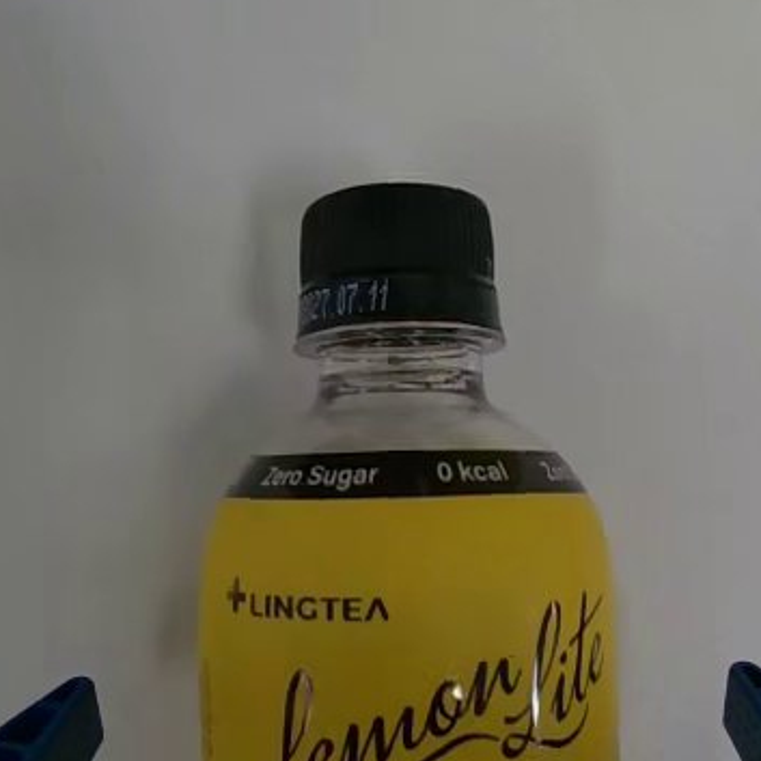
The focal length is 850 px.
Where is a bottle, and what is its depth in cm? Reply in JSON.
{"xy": [406, 649], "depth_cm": 10.2}
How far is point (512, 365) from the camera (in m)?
0.170
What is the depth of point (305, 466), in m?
0.112
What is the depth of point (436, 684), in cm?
10.2
